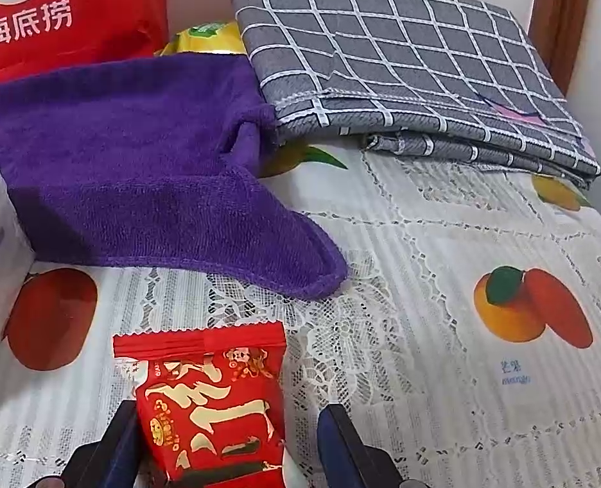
Q: distance between the spot at (459, 244) and the spot at (361, 481), in centimetres?
15.5

Q: distance between the spot at (466, 149) and the spot at (341, 345), in centimetres?
19.9

Q: distance between the spot at (363, 25) and the spot at (273, 84), in centimetres?
15.3

Checking: how far is the spot at (466, 149) from my camera right now, in centimetres?
26.8

From the camera, how far is the spot at (273, 84), in centimetres?
24.9

